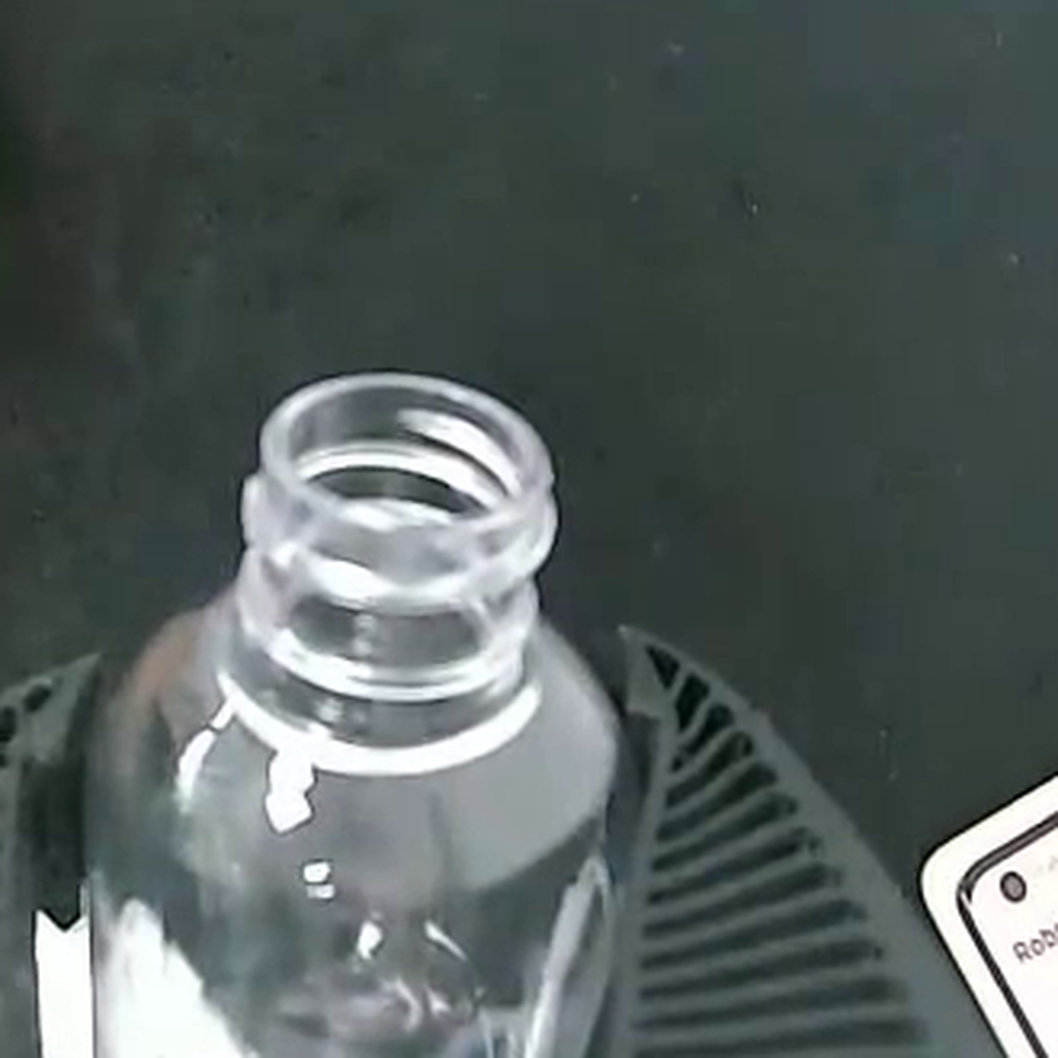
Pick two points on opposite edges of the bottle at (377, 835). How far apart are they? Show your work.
Actual size ≈ 4.0 cm
Opposite edges: (91, 835), (601, 835)
Size in pixels = 601 − 91 = 510 px
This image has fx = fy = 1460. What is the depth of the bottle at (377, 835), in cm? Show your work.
Distance from the camera = focal length × actual size / size in pixels = 1460 × 4.0 / 510 = 11.5 cm
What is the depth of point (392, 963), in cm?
10.8
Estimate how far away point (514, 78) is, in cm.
27.7
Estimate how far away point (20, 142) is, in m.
0.250
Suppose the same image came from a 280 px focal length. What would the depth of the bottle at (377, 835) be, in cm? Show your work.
Distance from the camera = focal length × actual size / size in pixels = 280 × 4.0 / 510 = 2.2 cm
